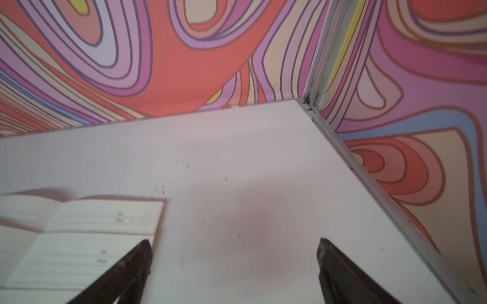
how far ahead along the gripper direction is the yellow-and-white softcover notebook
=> 7.6 centimeters
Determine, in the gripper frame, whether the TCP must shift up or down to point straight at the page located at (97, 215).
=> down
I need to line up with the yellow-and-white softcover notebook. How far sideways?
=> 21.3 centimeters to the left
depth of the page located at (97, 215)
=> 23.2 centimeters
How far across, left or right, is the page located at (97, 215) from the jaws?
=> 19.0 centimeters to the left
